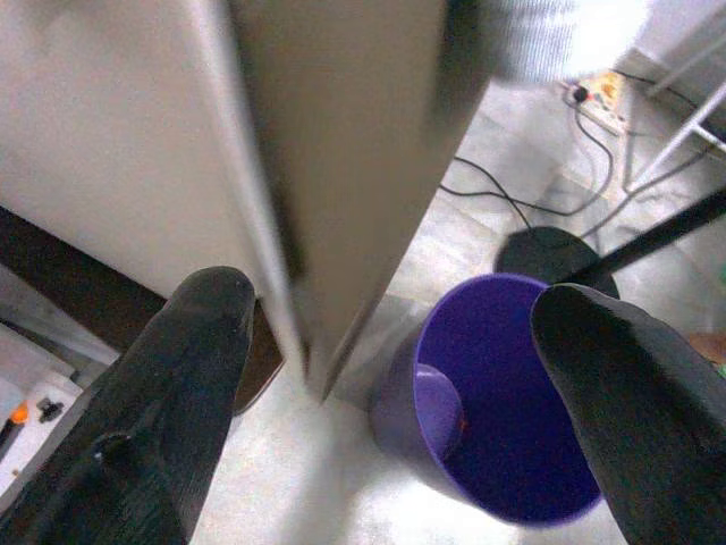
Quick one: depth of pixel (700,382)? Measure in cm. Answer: About 6.4 centimeters
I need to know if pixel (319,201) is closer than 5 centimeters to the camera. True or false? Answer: False
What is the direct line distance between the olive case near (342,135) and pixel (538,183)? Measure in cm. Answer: About 109.8 centimeters
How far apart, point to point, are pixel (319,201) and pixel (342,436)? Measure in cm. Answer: About 72.9 centimeters
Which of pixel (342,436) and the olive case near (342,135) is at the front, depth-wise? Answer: The olive case near (342,135)
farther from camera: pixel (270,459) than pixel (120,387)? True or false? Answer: True
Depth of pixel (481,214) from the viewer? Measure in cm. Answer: About 98.8 centimeters
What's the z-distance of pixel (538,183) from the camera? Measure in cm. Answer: About 107.1 centimeters
